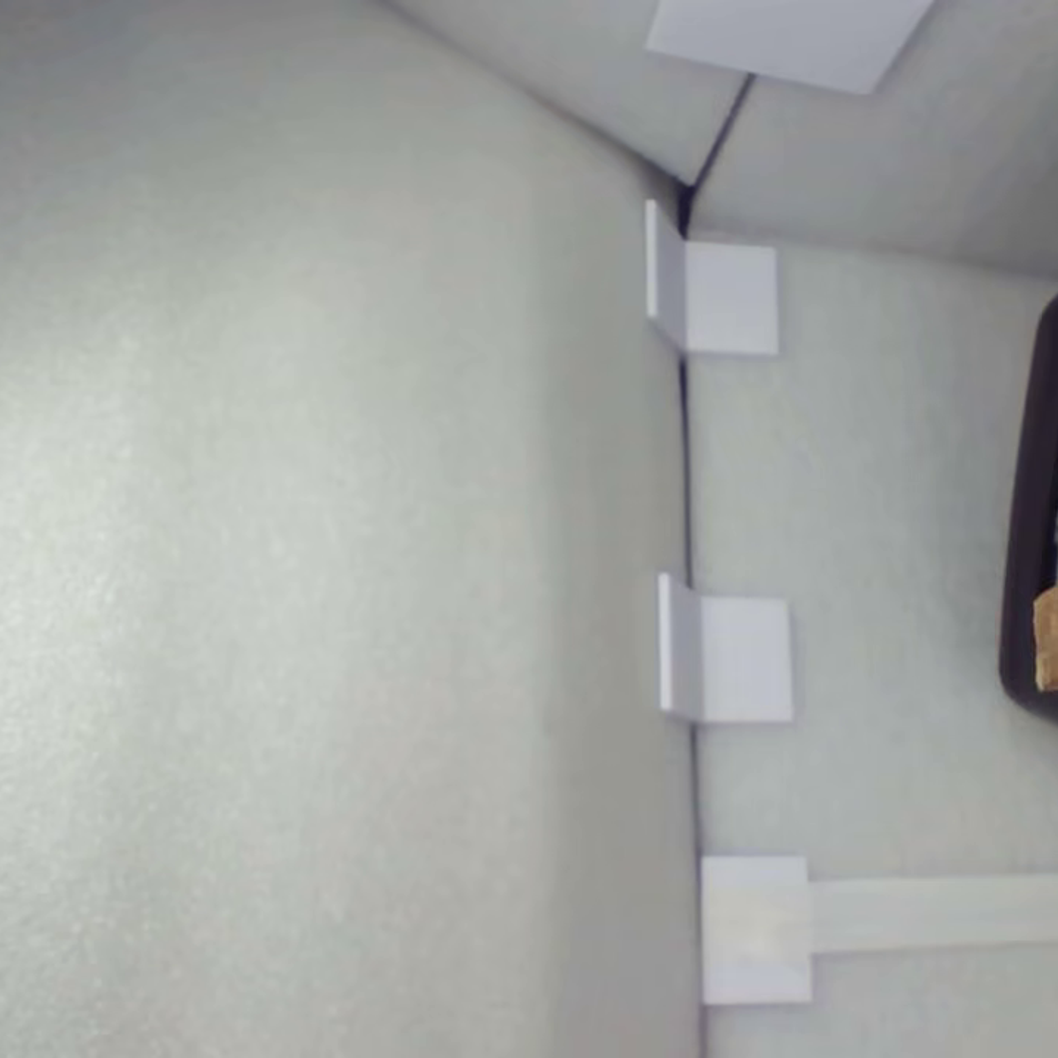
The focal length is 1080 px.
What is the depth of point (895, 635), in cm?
65.5
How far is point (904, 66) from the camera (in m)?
0.56
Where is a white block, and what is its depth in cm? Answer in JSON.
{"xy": [833, 60], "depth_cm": 55.7}
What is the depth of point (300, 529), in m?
0.39
